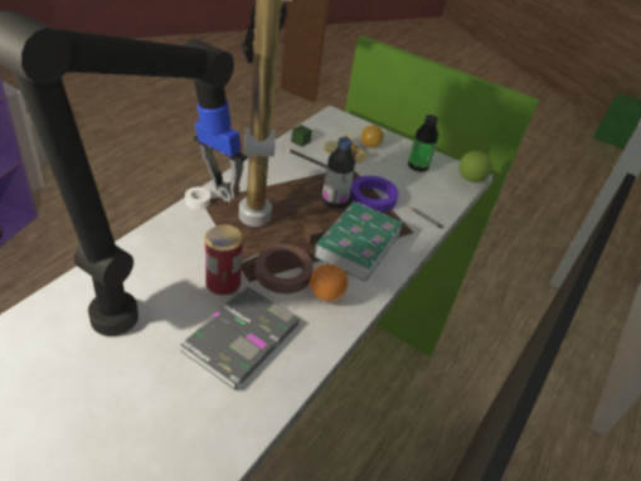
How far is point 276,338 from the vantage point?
95.3 cm

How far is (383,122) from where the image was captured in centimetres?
169.4

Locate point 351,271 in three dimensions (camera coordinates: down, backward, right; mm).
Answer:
(60, -1108, 61)

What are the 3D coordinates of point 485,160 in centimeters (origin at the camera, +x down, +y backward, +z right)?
(-19.2, -136.3, 39.4)

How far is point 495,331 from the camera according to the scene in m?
2.244

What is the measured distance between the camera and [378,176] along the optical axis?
1332mm

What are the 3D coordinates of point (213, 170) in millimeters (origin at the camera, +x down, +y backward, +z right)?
(-133, -1060, -204)

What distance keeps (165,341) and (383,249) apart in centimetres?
45.9

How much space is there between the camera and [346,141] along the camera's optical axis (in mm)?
1176

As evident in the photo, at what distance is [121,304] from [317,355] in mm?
338

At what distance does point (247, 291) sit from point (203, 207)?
271mm

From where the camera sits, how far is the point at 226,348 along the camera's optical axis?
925 mm

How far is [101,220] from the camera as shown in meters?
0.786

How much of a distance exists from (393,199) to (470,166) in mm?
231

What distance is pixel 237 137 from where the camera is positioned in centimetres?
96.9

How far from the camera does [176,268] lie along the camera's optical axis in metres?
1.066

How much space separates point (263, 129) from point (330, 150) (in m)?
0.403
